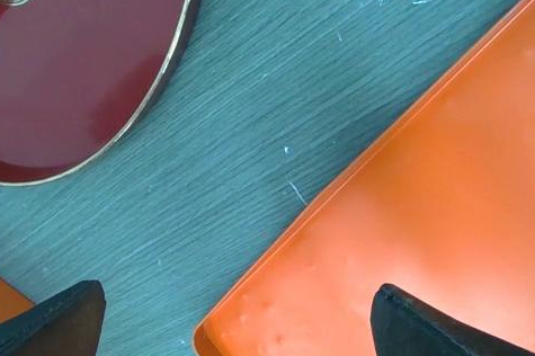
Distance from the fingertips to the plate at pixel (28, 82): 0.26 m.
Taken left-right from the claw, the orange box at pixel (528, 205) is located 0.14 m right.
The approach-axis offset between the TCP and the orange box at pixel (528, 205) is 0.07 m.
